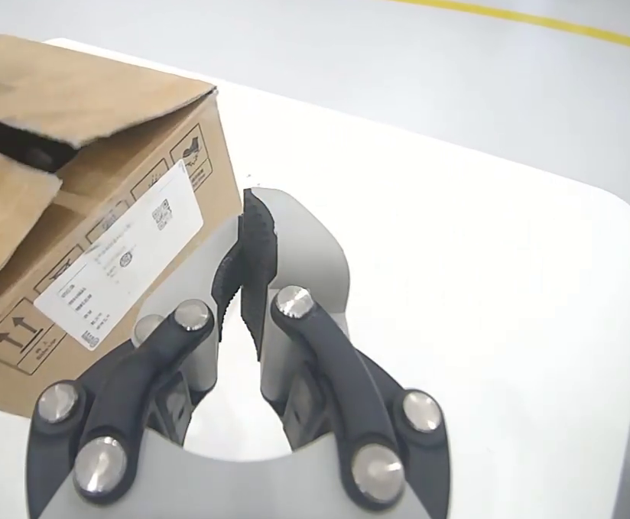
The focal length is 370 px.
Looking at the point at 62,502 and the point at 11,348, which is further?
the point at 11,348

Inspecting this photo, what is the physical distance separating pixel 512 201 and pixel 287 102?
0.945 ft

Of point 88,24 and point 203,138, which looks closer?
point 203,138

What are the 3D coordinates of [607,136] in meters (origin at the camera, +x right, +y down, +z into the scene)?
(0.987, -0.412, 1.312)

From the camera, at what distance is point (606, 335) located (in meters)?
0.32

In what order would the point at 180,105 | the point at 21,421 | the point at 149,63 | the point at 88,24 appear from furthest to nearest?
the point at 88,24 → the point at 149,63 → the point at 21,421 → the point at 180,105

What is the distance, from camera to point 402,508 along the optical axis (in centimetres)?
6.2

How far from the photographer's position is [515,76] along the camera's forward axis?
1.48 meters

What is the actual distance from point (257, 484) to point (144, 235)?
21.6 centimetres

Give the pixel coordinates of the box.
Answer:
(24, 242)

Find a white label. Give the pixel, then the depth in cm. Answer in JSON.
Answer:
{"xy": [116, 264], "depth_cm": 22.7}

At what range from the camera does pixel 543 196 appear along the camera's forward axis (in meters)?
0.39

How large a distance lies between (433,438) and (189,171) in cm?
23.4

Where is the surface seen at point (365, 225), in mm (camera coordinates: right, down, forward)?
(47, -32, 374)

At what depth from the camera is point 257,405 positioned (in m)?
0.29

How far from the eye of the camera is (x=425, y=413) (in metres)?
0.08

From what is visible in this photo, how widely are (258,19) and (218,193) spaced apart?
191.6cm

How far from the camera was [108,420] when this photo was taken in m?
0.06

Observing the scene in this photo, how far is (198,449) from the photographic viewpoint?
273 millimetres
